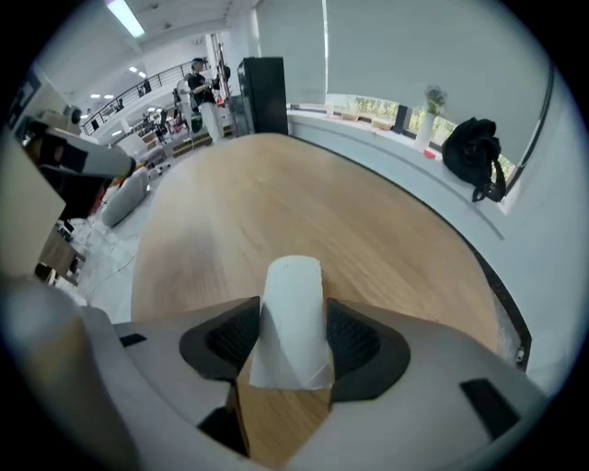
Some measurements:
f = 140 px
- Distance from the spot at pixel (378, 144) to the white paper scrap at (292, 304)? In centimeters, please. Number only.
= 114.9
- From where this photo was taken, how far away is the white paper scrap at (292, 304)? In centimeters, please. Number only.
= 9.6
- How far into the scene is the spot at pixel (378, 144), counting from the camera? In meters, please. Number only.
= 0.801
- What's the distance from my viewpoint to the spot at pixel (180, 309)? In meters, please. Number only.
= 0.123
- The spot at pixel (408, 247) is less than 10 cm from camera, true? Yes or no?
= No
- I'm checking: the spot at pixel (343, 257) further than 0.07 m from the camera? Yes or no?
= Yes
